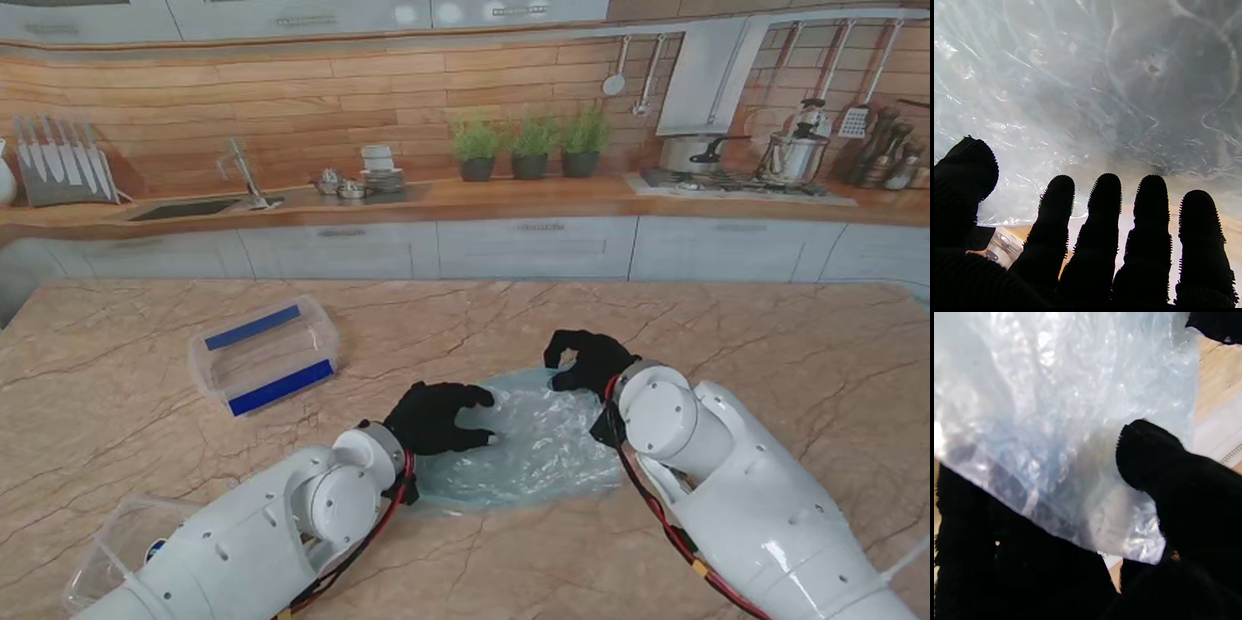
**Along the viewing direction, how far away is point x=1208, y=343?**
0.269m.

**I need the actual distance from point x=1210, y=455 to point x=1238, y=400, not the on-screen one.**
0.172m.

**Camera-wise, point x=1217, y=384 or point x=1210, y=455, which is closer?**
Point x=1217, y=384.

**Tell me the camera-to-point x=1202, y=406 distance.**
0.432m.

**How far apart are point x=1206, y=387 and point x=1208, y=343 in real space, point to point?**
0.113m.

